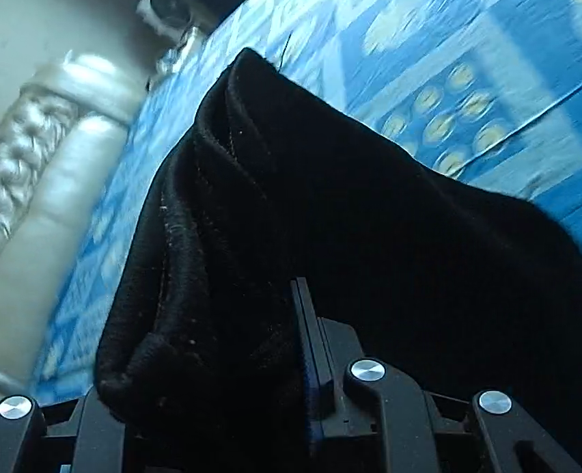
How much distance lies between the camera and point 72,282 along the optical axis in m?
1.234

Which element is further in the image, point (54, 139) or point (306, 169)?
point (54, 139)

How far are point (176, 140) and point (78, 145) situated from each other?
68.9 cm

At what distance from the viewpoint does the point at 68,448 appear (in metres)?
0.064

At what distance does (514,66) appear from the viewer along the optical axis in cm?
32.1

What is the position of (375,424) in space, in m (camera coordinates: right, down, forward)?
(0.016, 0.035, 0.071)

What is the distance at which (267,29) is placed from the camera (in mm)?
1003

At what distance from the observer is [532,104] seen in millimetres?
292

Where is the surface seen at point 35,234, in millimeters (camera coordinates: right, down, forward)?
(-895, 15, 1287)

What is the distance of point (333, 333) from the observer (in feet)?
0.311

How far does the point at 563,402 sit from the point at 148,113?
184.9 cm

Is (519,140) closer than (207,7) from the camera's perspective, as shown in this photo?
Yes

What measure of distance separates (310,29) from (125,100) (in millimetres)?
1344

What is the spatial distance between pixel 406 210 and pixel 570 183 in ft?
0.617

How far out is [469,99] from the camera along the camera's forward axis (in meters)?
0.352

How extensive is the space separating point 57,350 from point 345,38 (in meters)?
1.058

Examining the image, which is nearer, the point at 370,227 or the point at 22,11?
the point at 370,227

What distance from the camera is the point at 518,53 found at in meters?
0.322

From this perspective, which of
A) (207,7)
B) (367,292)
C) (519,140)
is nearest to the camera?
(367,292)

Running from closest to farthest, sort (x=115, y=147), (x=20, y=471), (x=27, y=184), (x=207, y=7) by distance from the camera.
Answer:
(x=20, y=471), (x=27, y=184), (x=115, y=147), (x=207, y=7)

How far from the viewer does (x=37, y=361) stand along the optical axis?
1095 millimetres

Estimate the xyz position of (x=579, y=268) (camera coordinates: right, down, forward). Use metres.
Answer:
(0.174, 0.025, 0.209)

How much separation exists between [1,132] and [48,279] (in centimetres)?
71.1
